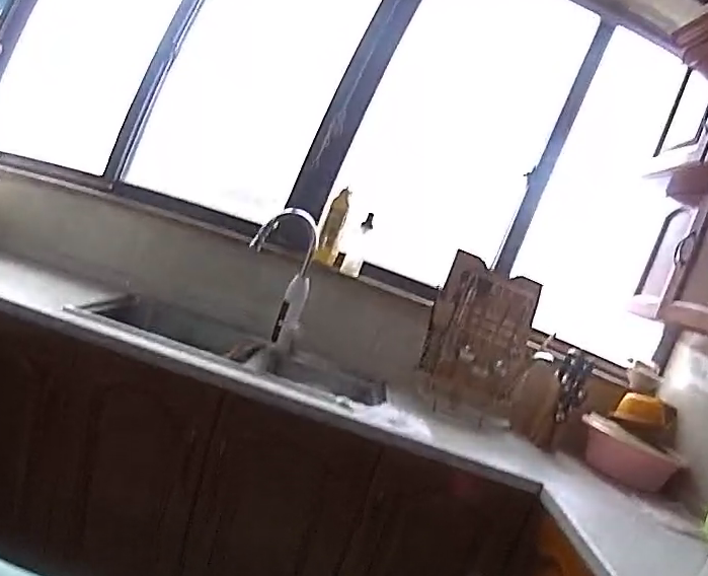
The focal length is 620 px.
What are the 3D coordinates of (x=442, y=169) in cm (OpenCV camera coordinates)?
(28.5, -41.0, 212.5)

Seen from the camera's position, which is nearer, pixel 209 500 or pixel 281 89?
pixel 209 500

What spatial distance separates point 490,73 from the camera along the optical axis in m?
2.120

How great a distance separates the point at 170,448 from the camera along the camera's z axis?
135.0 cm

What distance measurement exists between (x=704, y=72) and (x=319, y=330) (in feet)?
4.914

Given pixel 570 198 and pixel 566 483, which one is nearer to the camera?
pixel 566 483

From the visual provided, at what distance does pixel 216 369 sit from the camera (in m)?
1.342

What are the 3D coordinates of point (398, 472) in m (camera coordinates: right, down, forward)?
(0.095, 0.401, 1.333)

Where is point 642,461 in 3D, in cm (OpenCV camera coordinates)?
(83.1, 47.9, 162.7)

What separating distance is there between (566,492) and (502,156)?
4.030 ft

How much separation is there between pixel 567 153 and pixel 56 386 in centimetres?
175.9

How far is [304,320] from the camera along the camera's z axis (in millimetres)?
1951

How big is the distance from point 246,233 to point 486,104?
91.7 centimetres

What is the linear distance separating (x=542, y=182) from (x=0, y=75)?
6.948ft

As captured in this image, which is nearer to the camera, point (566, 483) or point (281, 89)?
point (566, 483)

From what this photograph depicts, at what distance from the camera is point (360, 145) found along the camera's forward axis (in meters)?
2.127

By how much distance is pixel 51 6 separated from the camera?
7.047 feet

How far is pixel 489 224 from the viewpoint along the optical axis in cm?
211.9

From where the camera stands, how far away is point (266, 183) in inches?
83.79

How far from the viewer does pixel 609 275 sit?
83.11 inches

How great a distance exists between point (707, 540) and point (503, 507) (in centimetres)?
55.4
